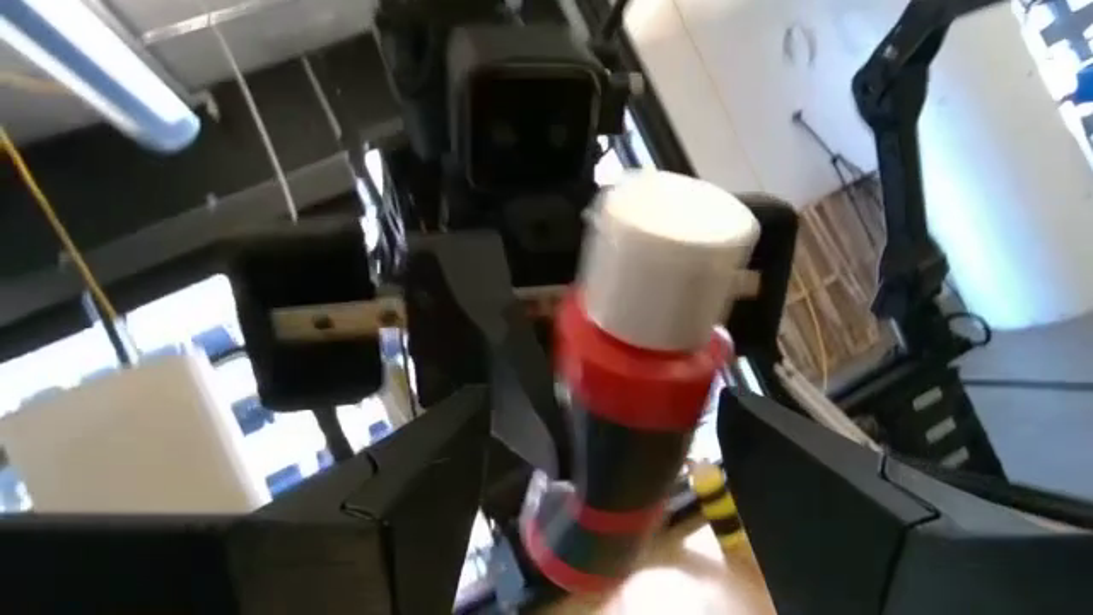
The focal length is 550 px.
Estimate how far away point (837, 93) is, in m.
3.144
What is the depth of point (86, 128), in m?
2.859
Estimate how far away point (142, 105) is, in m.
1.824
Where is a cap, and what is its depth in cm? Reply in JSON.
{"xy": [673, 231], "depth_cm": 8.5}
